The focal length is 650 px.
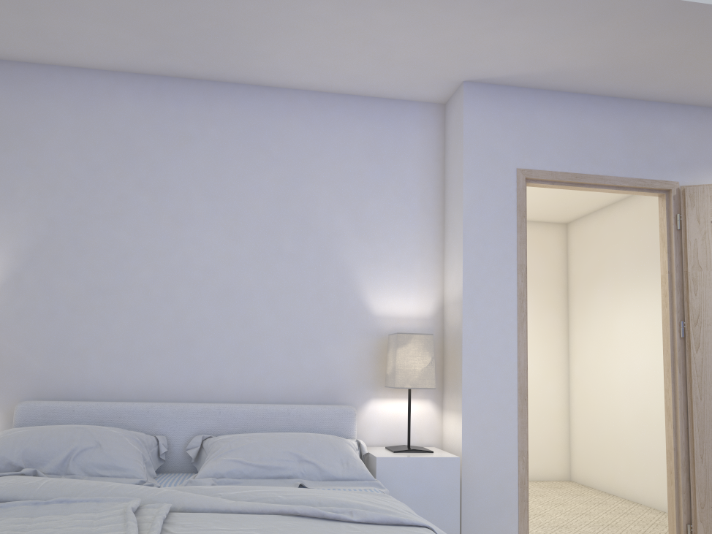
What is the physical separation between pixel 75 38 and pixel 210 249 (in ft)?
3.79

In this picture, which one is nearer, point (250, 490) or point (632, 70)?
point (250, 490)

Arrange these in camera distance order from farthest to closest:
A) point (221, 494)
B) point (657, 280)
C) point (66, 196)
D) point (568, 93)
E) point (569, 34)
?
1. point (657, 280)
2. point (568, 93)
3. point (66, 196)
4. point (569, 34)
5. point (221, 494)

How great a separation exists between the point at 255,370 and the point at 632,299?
3.48 m

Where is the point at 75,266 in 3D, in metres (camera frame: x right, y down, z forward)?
(-1.39, 0.00, 3.20)

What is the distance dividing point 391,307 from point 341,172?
0.78m

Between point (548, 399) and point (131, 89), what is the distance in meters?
4.66

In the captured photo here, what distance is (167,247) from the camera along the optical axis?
330 cm

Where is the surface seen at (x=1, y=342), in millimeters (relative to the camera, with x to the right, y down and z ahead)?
(-1705, 362, 3085)

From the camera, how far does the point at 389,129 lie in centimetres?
362

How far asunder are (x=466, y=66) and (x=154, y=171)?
5.45 feet

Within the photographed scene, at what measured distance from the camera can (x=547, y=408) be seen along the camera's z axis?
6.17 meters

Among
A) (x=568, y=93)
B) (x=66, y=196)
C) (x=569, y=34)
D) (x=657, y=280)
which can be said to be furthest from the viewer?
(x=657, y=280)

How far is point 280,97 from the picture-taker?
353cm

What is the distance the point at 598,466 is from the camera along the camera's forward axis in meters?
5.66

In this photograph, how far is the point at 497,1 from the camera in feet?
8.85

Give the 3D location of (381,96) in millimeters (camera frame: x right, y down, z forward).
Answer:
(143, -941, 3619)

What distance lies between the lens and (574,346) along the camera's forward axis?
620 centimetres

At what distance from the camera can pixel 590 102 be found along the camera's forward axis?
354 centimetres

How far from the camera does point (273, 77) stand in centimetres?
343

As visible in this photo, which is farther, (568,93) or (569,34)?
(568,93)

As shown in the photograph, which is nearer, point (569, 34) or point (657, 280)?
point (569, 34)

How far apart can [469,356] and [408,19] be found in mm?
1584
